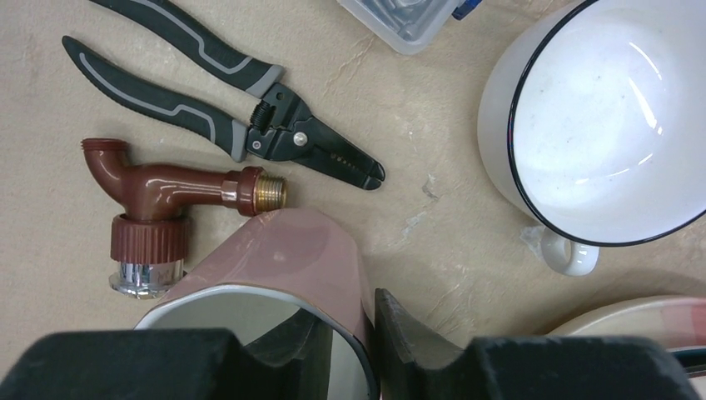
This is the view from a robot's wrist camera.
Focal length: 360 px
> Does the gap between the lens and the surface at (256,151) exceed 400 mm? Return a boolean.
false
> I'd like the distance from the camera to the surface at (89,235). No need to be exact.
It's about 22 cm away.
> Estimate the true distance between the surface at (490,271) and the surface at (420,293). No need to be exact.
The distance is about 5 cm.
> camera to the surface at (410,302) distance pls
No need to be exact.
The surface at (410,302) sits about 23 cm away.
